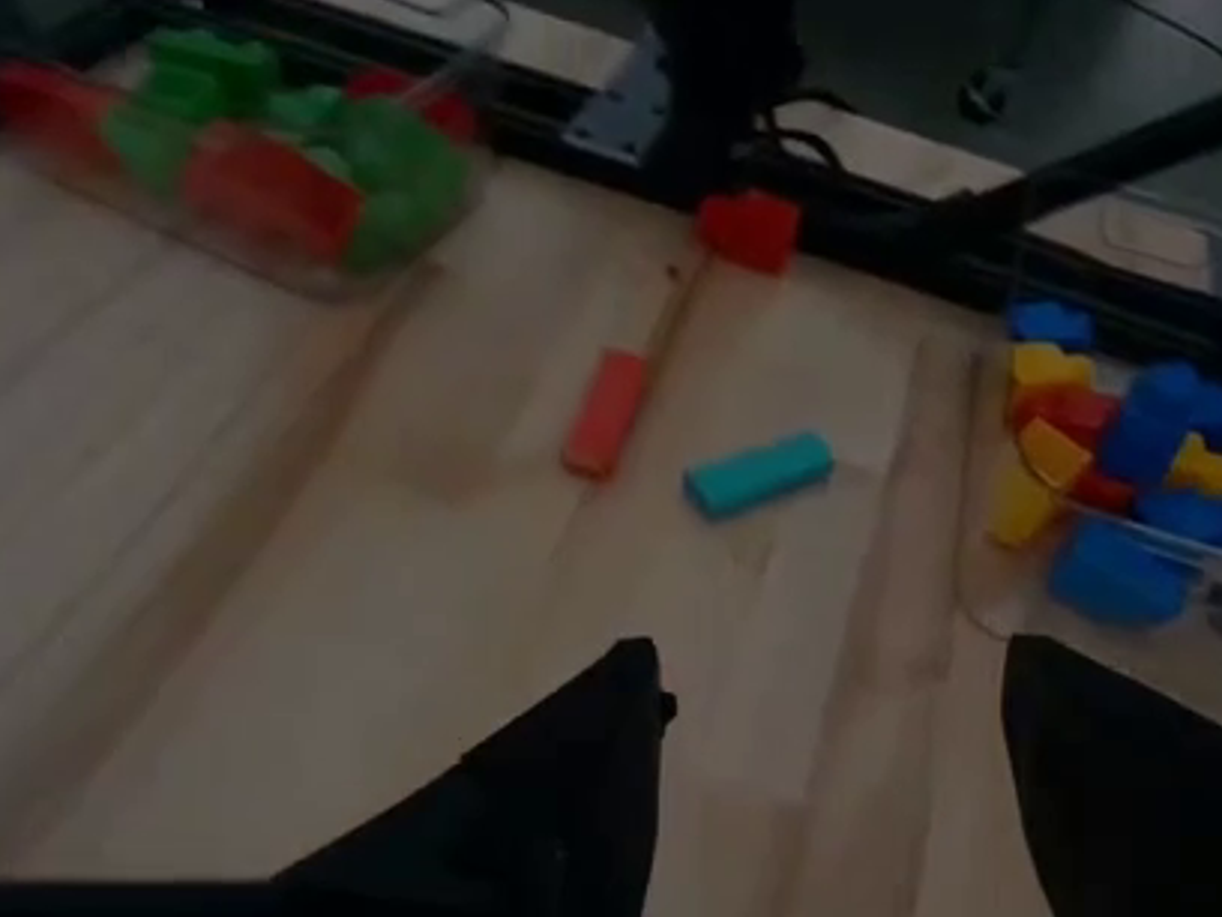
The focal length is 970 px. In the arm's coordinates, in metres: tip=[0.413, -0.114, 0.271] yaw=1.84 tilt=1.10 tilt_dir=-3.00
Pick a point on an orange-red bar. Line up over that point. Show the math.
Orange-red bar: at (612, 406)
Where the gripper would land: below the picture
Error right in the picture ~ -0.025 m
Error up in the picture ~ 0.305 m
Picture right, in the arm's axes = (cos(yaw), sin(yaw)) = (cos(1.84), sin(1.84)) = (-0.266, 0.964)
Picture up, in the arm's axes = (-sin(yaw), cos(yaw)) = (-0.964, -0.266)
Move = error right * picture right + error up * picture up = -0.025 * (-0.266, 0.964) + 0.305 * (-0.964, -0.266) = (-0.287, -0.105) m
Target = tip + move = (0.413, -0.114) + (-0.287, -0.105) = (0.126, -0.219) m
Distance to move = sqrt((-0.287)**2 + (-0.105)**2) = 0.306 m
Lined up to begin with (within 0.02 m)? 0.306 >= 0.02, so no
